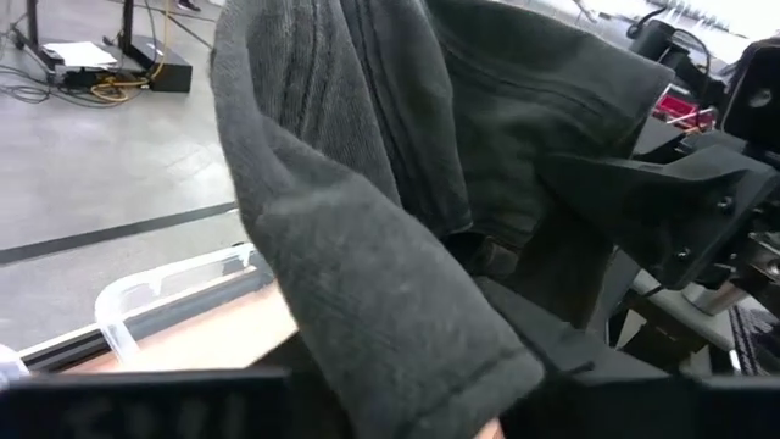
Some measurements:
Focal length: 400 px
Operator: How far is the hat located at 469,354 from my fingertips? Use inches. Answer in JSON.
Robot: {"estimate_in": 1.9}
